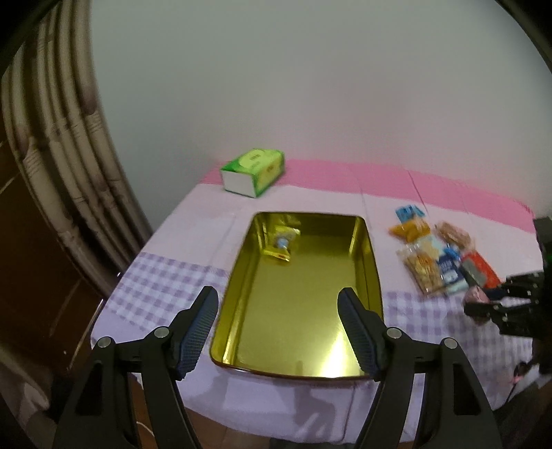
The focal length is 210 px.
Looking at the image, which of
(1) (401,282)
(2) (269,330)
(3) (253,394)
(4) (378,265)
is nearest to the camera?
(3) (253,394)

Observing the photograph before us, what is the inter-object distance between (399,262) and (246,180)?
1.091ft

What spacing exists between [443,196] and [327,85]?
0.41 m

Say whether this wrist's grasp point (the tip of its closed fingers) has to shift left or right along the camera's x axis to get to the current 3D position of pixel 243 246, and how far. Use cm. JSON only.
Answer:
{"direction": "left", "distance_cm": 4.5}

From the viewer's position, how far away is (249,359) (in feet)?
0.70

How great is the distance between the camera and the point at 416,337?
0.20m

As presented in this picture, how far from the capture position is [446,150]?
40.9 centimetres

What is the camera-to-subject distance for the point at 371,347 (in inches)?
2.60

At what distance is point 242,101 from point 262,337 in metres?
0.54

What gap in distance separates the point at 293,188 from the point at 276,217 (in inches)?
6.06

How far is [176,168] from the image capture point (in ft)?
2.25

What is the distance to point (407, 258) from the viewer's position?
0.949 ft

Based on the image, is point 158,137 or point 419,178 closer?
point 419,178

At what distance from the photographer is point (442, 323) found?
0.20m

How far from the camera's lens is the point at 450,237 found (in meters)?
0.30

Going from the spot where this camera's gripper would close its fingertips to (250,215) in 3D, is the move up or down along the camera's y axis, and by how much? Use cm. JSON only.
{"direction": "up", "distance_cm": 7.1}

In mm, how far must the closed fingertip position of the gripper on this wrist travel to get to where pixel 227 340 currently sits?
139

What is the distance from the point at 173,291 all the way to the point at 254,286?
0.13m

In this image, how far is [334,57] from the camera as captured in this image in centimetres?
35.0

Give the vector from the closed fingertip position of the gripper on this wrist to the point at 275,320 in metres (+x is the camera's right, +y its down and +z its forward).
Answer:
(0.000, 0.074, 0.119)

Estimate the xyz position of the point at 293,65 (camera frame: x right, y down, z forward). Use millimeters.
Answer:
(41, -401, 387)

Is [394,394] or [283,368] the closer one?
[394,394]

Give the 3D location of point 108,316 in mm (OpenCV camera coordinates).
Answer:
(-278, 138, 249)

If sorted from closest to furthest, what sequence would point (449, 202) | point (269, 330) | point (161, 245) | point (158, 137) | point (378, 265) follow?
point (269, 330), point (378, 265), point (161, 245), point (449, 202), point (158, 137)

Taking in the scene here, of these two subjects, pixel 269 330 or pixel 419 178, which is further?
pixel 419 178

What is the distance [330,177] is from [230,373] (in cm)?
45.9

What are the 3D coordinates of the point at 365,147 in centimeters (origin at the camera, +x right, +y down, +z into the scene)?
(23.7, -22.9, 49.4)
